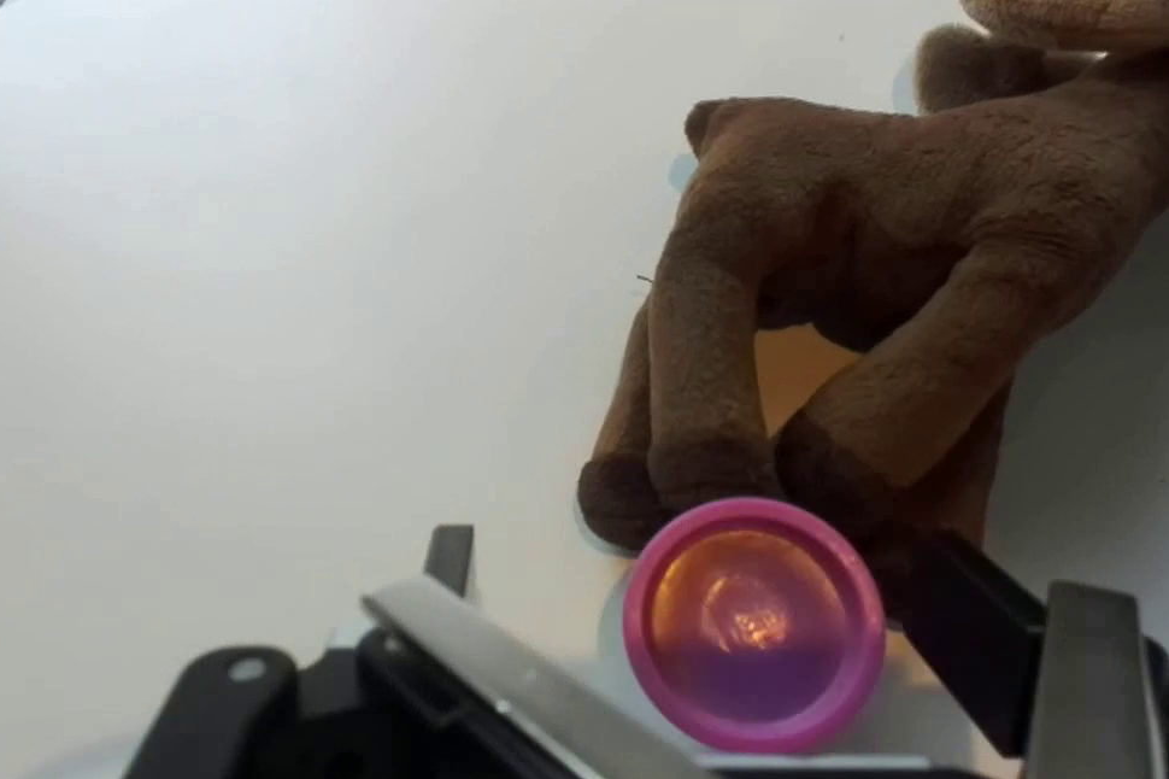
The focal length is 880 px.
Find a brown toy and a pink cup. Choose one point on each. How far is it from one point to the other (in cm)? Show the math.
Brown toy: pixel (926, 233), depth ≈ 19.7 cm
Pink cup: pixel (753, 616), depth ≈ 17.0 cm
Gap in the image plane ≈ 9.2 cm
Depth gap = 19.7 - 17.0 = 2.7 cm
Straight-line distance = √(gap in the image plane² + depth gap²) = √(9.2² + 2.7²) = 9.6 cm
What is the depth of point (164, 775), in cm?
8.5
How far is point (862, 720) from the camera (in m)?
0.216
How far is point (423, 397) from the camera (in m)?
0.256
